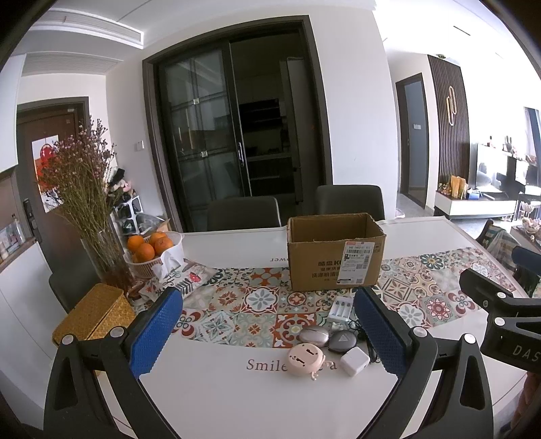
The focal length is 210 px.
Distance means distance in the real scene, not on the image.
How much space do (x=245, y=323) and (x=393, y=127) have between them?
175.3cm

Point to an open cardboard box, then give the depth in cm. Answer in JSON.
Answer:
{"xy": [334, 251], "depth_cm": 45.5}

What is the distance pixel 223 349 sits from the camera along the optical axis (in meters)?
0.39

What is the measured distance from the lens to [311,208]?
1.95 meters

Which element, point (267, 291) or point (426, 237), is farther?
point (426, 237)

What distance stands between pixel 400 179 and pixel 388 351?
417.3 cm

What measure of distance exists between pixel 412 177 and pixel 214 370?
4179mm

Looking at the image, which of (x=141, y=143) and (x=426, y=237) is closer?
(x=426, y=237)

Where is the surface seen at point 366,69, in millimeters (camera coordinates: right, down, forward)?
(787, -1279, 1151)

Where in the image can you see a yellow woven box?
[92,313]

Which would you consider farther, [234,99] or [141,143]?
[141,143]

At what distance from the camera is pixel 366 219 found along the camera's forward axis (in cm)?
55.5

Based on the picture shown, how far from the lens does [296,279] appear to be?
0.51m

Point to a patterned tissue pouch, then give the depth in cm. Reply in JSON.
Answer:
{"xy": [180, 277], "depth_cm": 54.9}

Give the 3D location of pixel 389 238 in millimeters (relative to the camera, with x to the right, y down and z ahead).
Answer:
(463, 33, 702)

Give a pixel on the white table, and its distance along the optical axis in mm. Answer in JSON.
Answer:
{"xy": [254, 387], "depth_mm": 302}

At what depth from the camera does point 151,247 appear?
652 millimetres

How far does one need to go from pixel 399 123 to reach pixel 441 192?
5.638ft

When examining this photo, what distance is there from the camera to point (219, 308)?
0.51m

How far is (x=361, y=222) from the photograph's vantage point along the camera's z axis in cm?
56.0

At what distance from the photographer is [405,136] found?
2933mm
